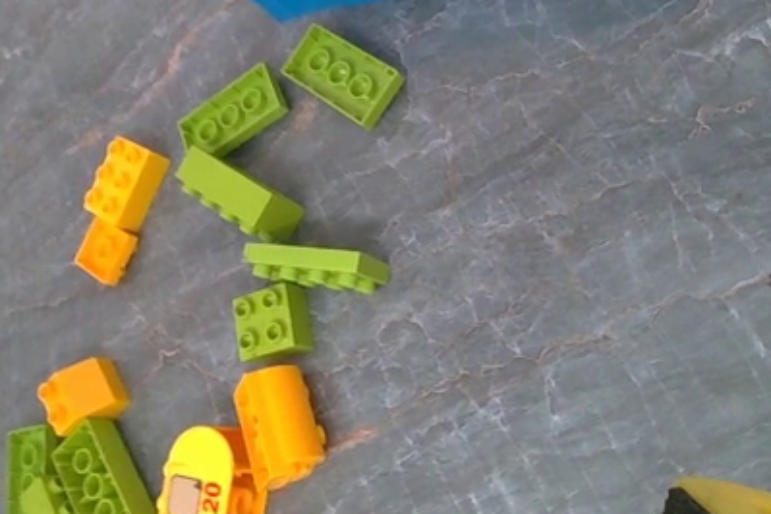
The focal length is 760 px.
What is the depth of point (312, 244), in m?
0.383
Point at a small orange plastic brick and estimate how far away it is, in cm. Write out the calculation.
Position in the image: (85, 389)
Endpoints: (46, 410), (121, 379)
Apparent size = √((121 - 46)² + (410 - 379)²) = 81 px
Real size ≈ 4.2 cm
Depth = focal length · real size / apparent size = 760 · 4.2 / 81 = 39.4 cm
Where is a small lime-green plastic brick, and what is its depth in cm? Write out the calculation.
Position in the image: (325, 267)
Endpoints: (243, 258), (389, 275)
Apparent size = √((389 - 243)² + (275 - 258)²) = 147 px
Real size ≈ 7.0 cm
Depth = focal length · real size / apparent size = 760 · 7.0 / 147 = 36.2 cm
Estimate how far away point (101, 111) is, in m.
0.494
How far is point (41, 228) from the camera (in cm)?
49.7
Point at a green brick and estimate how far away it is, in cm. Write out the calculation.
Position in the image: (329, 68)
Endpoints: (326, 101), (360, 49)
Apparent size = √((360 - 326)² + (101 - 49)²) = 62 px
Real size ≈ 3.1 cm
Depth = focal length · real size / apparent size = 760 · 3.1 / 62 = 38.0 cm
